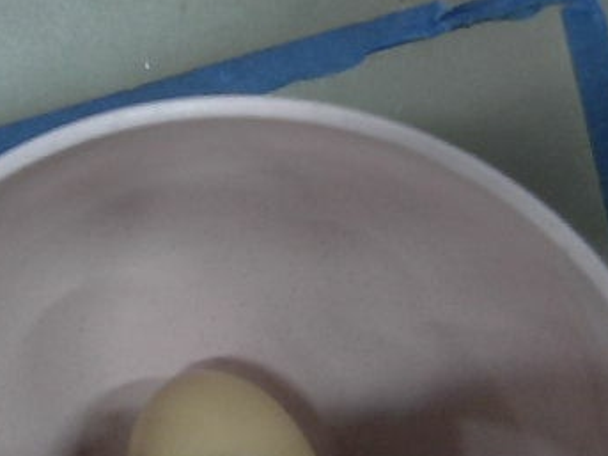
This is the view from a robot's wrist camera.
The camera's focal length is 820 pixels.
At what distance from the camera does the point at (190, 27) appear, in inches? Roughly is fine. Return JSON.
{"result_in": 7}
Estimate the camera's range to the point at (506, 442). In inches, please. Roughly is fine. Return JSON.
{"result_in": 7}
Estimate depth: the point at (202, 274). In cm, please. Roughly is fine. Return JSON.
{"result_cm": 19}
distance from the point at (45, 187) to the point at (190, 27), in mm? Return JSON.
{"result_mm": 63}
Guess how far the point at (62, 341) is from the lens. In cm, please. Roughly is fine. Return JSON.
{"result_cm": 19}
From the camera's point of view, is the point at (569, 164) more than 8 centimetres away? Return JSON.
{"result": true}
